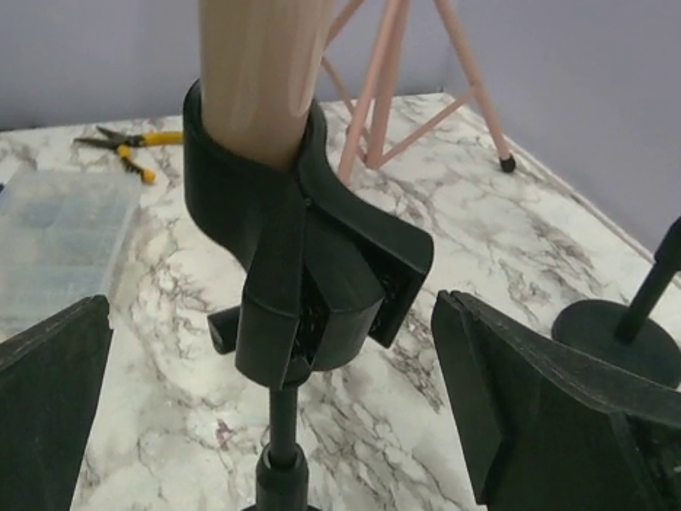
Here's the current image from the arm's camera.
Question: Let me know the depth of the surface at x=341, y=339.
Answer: 145 mm

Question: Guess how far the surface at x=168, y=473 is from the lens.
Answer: 397 mm

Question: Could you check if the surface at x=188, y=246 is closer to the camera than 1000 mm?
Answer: Yep

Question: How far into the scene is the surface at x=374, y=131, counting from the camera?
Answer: 657 mm

